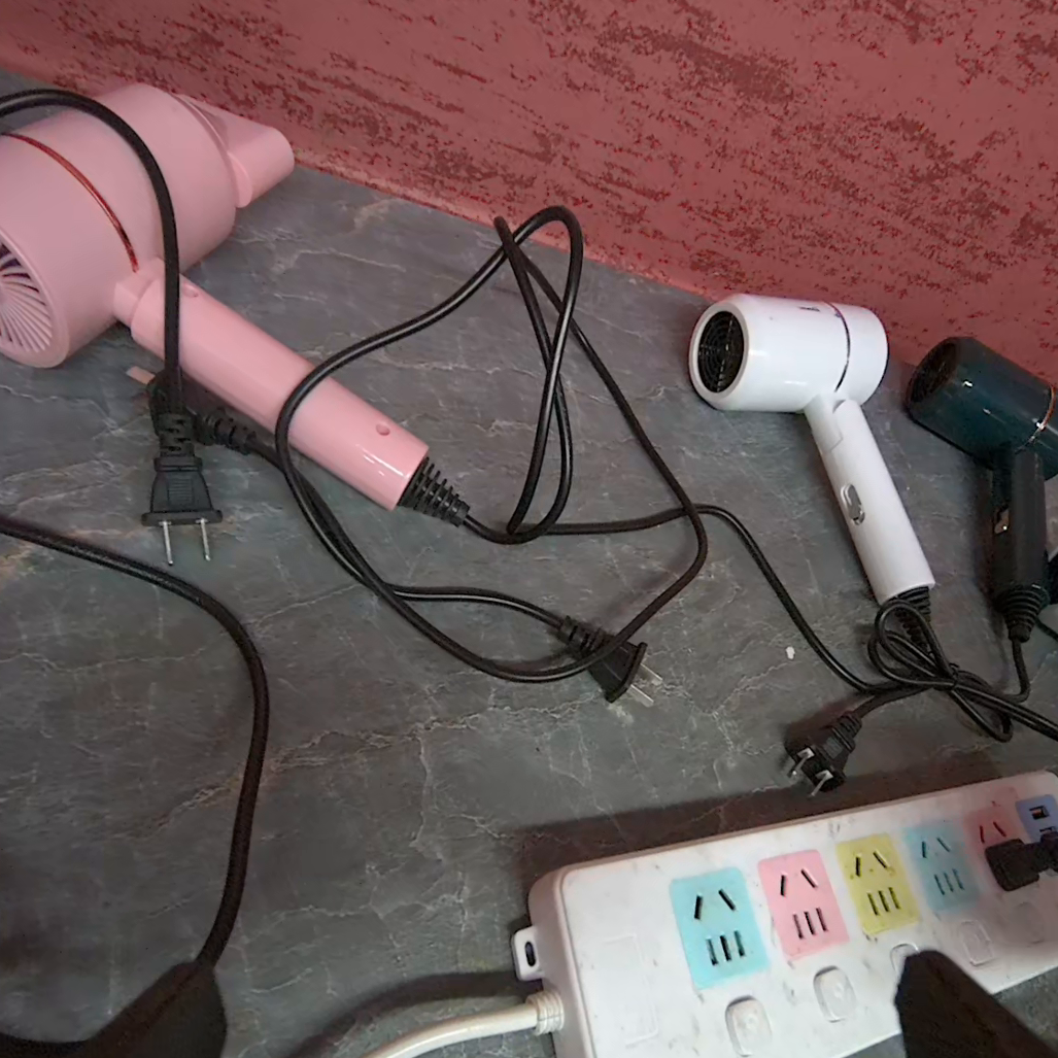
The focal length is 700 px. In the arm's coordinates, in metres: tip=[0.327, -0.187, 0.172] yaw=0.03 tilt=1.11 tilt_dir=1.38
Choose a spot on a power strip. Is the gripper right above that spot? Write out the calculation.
Power strip: at (720, 956)
Where the gripper would land: (369, 1050)
Gap right in the image ≈ 0.118 m
Gap up in the image ≈ 0.028 m
Image right, in the arm's axes = (cos(yaw), sin(yaw)) = (cos(0.03), sin(0.03)) = (1.000, 0.030)
Image up, in the arm's axes = (-sin(yaw), cos(yaw)) = (-0.030, 1.000)
Move = gap right × image right + gap up × image up = 0.118 × (1.000, 0.030) + 0.028 × (-0.030, 1.000) = (0.117, 0.032) m
Target = tip + move = (0.327, -0.187) + (0.117, 0.032) = (0.444, -0.155) m
Distance to move = √(0.117² + 0.032²) = 0.121 m
Lined up (within 0.02 m)? 0.121 ≥ 0.02, so no
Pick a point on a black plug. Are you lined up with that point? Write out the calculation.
Black plug: at (816, 750)
Where the gripper would land: (369, 1050)
Gap right in the image ≈ 0.195 m
Gap up in the image ≈ 0.118 m
Image right, in the arm's axes = (cos(yaw), sin(yaw)) = (cos(0.03), sin(0.03)) = (1.000, 0.030)
Image up, in the arm's axes = (-sin(yaw), cos(yaw)) = (-0.030, 1.000)
Move = gap right × image right + gap up × image up = 0.195 × (1.000, 0.030) + 0.118 × (-0.030, 1.000) = (0.191, 0.124) m
Target = tip + move = (0.327, -0.187) + (0.191, 0.124) = (0.518, -0.063) m
Distance to move = √(0.191² + 0.124²) = 0.228 m
Lined up (within 0.02 m)? 0.228 ≥ 0.02, so no
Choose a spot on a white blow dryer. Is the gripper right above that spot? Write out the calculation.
White blow dryer: at (782, 355)
Where the gripper would land: (369, 1050)
Gap right in the image ≈ 0.191 m
Gap up in the image ≈ 0.337 m
Image right, in the arm's axes = (cos(yaw), sin(yaw)) = (cos(0.03), sin(0.03)) = (1.000, 0.030)
Image up, in the arm's axes = (-sin(yaw), cos(yaw)) = (-0.030, 1.000)
Move = gap right × image right + gap up × image up = 0.191 × (1.000, 0.030) + 0.337 × (-0.030, 1.000) = (0.181, 0.343) m
Target = tip + move = (0.327, -0.187) + (0.181, 0.343) = (0.508, 0.156) m
Distance to move = √(0.181² + 0.343²) = 0.388 m
Lined up (within 0.02 m)? 0.388 ≥ 0.02, so no
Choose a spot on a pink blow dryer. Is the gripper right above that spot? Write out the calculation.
Pink blow dryer: at (26, 223)
Where the gripper would land: (369, 1050)
Gap right in the image ≈ -0.160 m
Gap up in the image ≈ 0.228 m
Image right, in the arm's axes = (cos(yaw), sin(yaw)) = (cos(0.03), sin(0.03)) = (1.000, 0.030)
Image up, in the arm's axes = (-sin(yaw), cos(yaw)) = (-0.030, 1.000)
Move = gap right × image right + gap up × image up = -0.160 × (1.000, 0.030) + 0.228 × (-0.030, 1.000) = (-0.167, 0.223) m
Target = tip + move = (0.327, -0.187) + (-0.167, 0.223) = (0.160, 0.036) m
Distance to move = √((-0.167)² + 0.223²) = 0.279 m
Lined up (within 0.02 m)? 0.279 ≥ 0.02, so no
